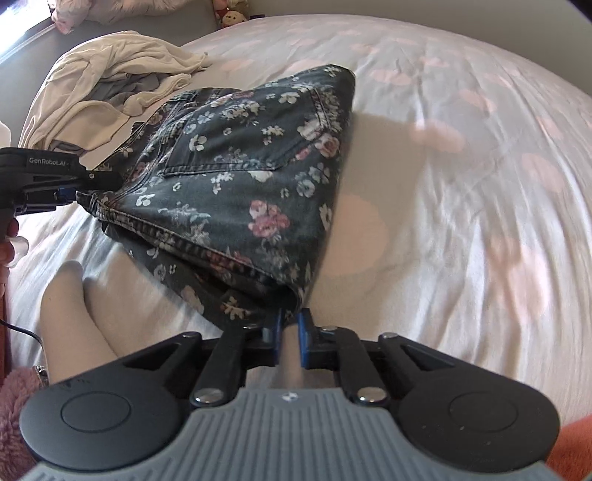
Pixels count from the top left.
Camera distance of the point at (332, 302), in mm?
The point at (332, 302) sits about 160 millimetres away.

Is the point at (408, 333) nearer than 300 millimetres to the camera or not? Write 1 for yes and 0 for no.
1

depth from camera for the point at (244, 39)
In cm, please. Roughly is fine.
The depth is 62 centimetres.

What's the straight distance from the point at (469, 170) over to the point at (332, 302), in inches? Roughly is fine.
Roughly 7 inches in a straight line.

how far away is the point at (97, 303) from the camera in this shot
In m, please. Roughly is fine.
Estimated at 0.18 metres.

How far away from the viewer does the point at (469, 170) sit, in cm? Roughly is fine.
22 centimetres, roughly.

